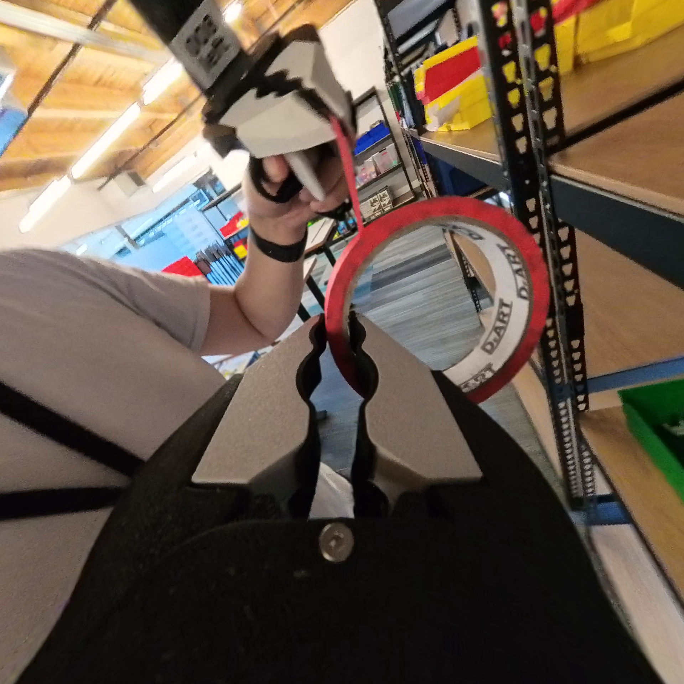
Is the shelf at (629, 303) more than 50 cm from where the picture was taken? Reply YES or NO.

YES

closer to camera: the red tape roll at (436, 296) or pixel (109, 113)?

The red tape roll at (436, 296) is nearer the lens.

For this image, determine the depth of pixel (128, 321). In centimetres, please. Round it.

Around 30 cm.

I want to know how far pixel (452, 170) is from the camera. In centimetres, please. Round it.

Depth: 162 cm.

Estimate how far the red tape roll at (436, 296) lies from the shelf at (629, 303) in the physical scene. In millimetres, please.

That's roughly 1775 mm.

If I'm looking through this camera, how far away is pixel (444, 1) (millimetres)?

Looks like 2172 mm.

